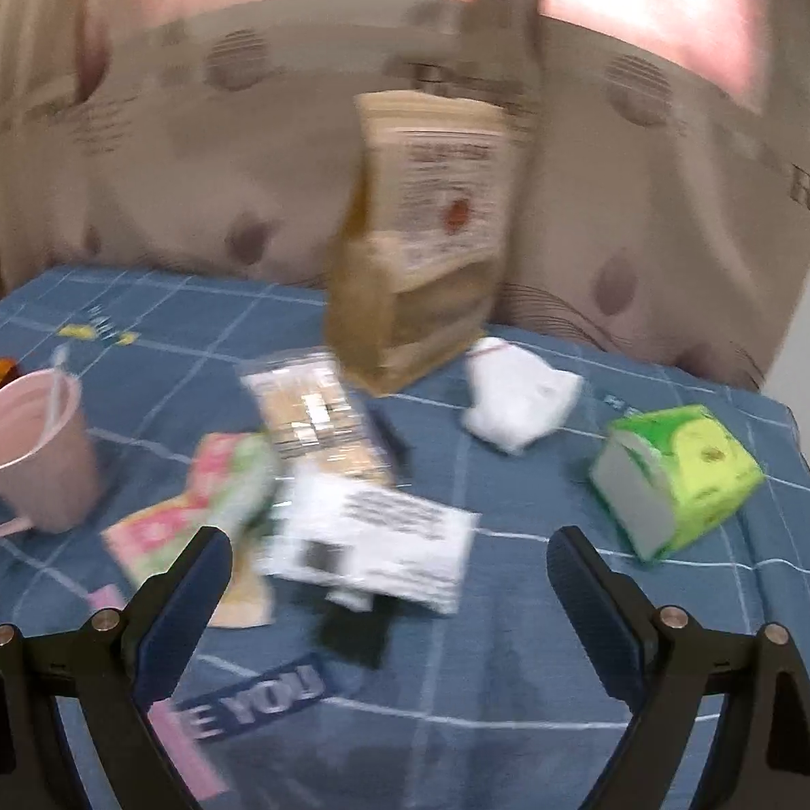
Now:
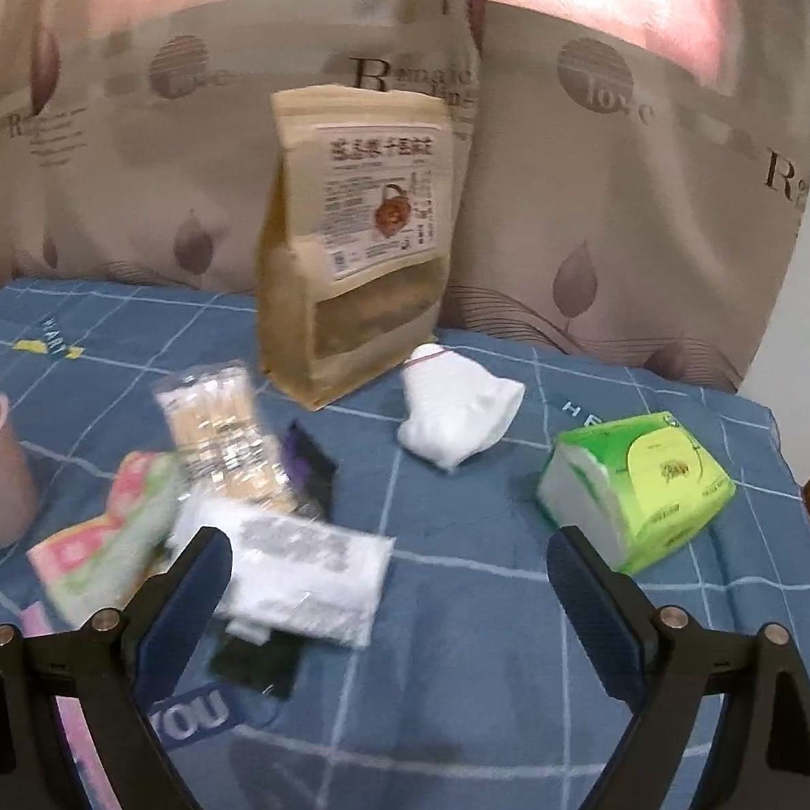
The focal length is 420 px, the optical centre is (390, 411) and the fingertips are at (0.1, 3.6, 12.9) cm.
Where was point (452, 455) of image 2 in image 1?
[517, 440]
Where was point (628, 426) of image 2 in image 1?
[671, 416]
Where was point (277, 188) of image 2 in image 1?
[359, 186]
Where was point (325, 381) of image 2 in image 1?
[393, 369]
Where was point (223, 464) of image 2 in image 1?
[317, 442]
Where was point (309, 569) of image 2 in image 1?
[407, 539]
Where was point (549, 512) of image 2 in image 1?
[602, 493]
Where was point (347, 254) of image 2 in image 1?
[418, 250]
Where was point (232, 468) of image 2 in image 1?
[326, 446]
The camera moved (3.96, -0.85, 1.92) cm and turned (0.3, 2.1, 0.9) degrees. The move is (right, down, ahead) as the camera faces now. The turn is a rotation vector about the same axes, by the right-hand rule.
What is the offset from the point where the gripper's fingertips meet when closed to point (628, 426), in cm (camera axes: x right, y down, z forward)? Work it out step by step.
Match in image 1: (671, 416)
Lens distortion: too large to triangulate
Depth ≈ 25.9 cm
Right of the camera ≈ 16.7 cm
Down from the camera ≈ 1.0 cm
Offset = (right, down, depth) − fingertips = (16.7, 1.0, 25.9) − (0.1, 3.6, 12.9) = (16.6, -2.6, 13.0) cm
Between the fingers? no
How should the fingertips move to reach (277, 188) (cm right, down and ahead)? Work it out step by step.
Match in image 1: (359, 186)
Lens distortion: too large to triangulate
Depth ≈ 22.7 cm
Right of the camera ≈ -7.0 cm
Down from the camera ≈ -13.8 cm
Offset = (right, down, depth) − fingertips = (-7.0, -13.8, 22.7) − (0.1, 3.6, 12.9) = (-7.1, -17.4, 9.8) cm
Between the fingers? no
